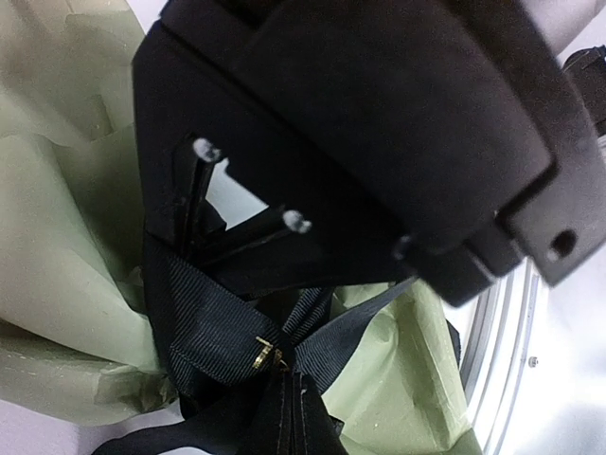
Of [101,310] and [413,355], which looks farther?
[413,355]

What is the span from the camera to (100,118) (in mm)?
121

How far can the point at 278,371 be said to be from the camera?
0.305 feet

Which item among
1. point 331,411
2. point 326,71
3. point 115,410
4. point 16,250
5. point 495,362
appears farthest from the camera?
point 495,362

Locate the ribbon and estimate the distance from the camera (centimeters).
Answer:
[218, 332], 8.6 centimeters

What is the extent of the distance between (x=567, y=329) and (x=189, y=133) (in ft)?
1.339

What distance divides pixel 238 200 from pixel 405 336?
10.9cm

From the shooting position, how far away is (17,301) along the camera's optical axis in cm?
6.6

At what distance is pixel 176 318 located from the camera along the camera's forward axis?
83 millimetres

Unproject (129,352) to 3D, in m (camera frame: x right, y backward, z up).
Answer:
(-0.050, -0.082, -0.039)

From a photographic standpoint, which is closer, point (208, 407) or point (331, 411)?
point (208, 407)

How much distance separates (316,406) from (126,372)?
6.6cm

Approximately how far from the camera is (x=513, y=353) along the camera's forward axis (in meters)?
0.214

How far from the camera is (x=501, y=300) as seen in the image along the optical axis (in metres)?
0.225

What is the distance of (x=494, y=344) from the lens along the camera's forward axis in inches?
8.25

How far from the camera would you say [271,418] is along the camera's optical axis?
0.067 m

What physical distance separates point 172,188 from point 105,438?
141 millimetres

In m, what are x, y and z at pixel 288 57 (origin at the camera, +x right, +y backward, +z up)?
(-0.001, -0.036, 0.020)
